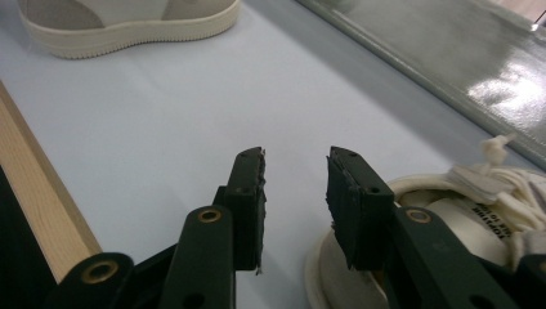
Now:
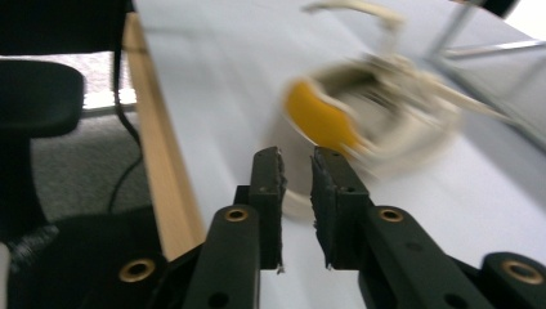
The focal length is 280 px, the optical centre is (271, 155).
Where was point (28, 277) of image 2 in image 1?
out of view
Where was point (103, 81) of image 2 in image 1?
out of view
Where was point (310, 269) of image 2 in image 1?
[108, 105]
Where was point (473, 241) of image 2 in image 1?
[245, 72]
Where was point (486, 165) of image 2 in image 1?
[269, 27]
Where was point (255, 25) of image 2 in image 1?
out of view
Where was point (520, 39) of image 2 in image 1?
out of view
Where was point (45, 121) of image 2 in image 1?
out of view
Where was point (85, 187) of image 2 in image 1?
out of view
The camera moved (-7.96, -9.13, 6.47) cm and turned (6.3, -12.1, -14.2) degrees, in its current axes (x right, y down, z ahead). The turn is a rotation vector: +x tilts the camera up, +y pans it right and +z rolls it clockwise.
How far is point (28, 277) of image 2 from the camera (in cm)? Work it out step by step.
In image 1: out of view, so can't triangulate
Depth ≈ 19.9 cm
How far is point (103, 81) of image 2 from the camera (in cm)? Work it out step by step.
In image 1: out of view, so can't triangulate
Depth ≈ 112.6 cm
